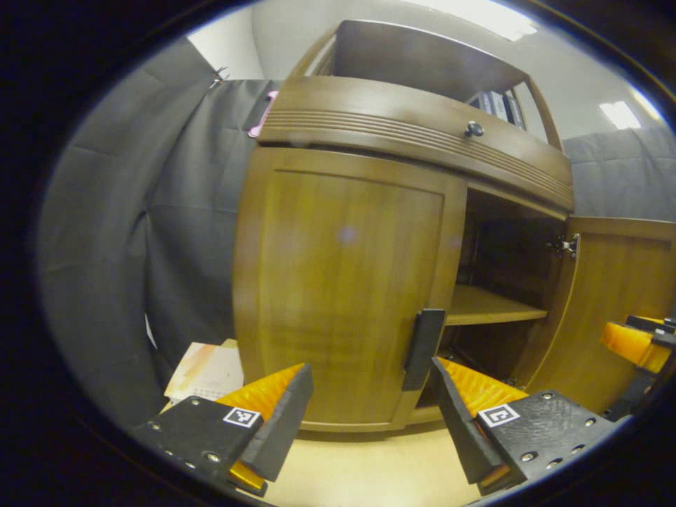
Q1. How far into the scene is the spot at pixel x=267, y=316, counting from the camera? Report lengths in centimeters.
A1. 20.3 centimeters.

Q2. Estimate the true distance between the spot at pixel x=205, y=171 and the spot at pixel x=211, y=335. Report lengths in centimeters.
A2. Around 66.7 centimeters, point to point.

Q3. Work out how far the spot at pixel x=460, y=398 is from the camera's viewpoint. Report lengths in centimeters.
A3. I'd say 7.5 centimeters.

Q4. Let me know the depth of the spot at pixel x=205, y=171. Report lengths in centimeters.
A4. Roughly 65.1 centimeters from the viewpoint.

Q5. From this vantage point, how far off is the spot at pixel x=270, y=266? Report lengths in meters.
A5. 0.198 meters from the camera.

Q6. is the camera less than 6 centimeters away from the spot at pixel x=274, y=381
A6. no

